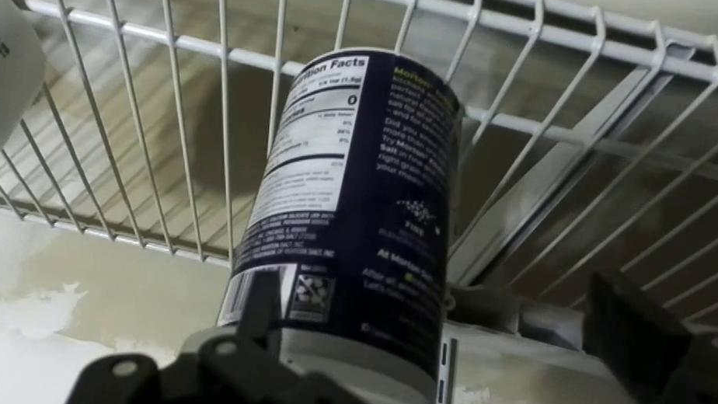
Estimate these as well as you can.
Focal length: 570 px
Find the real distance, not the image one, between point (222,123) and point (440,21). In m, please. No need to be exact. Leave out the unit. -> 0.13
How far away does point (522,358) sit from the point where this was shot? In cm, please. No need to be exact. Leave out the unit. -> 47
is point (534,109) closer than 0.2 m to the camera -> Nope.
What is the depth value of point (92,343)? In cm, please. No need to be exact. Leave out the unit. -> 44
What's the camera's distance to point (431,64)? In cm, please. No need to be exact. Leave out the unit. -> 25
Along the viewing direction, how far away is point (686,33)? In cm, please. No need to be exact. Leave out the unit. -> 24
